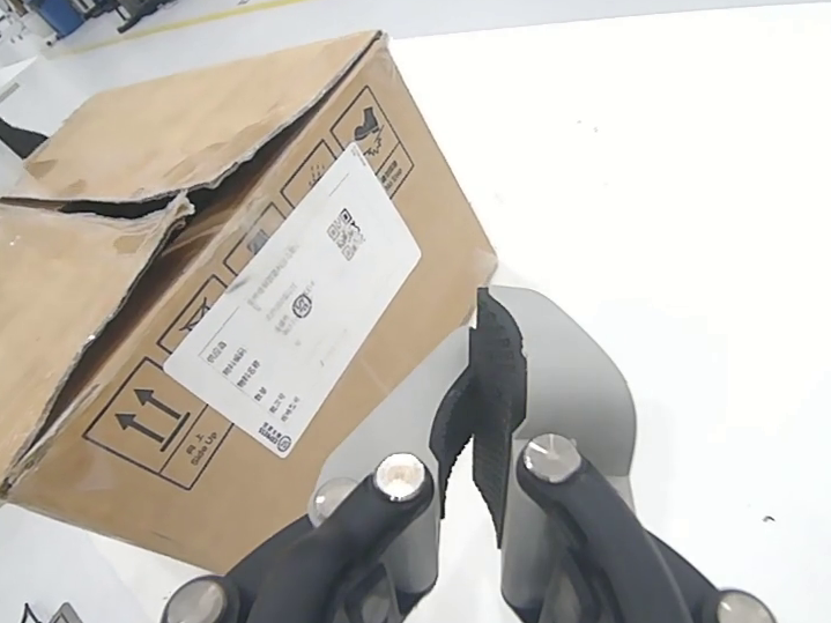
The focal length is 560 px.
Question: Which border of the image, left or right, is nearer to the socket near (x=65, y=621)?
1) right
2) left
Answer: 2

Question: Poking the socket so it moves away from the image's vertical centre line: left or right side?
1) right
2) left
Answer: 1

